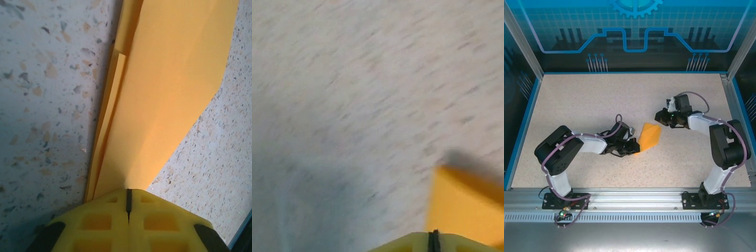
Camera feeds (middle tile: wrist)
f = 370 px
Q: For this image, determine the depth of the paper plane seen at (479, 209).
A: About 15.2 cm
Q: Which one is closer to the lens, the spot at (264, 67) or the spot at (356, 215), in this image?
A: The spot at (356, 215)
Q: does the spot at (429, 145) sit further than 30 cm away from the lens
A: Nope
Q: How far is the spot at (309, 146) from me, looking through this camera?
A: About 27.8 cm
Q: What's the z-distance of the spot at (253, 72) from the camera?
A: About 35.4 cm
Q: Which is closer to where the photo was taken from, the spot at (258, 238) or the spot at (438, 160)?
A: The spot at (438, 160)
Q: How long would a straight line from the spot at (264, 67) to the paper plane seen at (479, 209) be?
A: About 24.3 cm
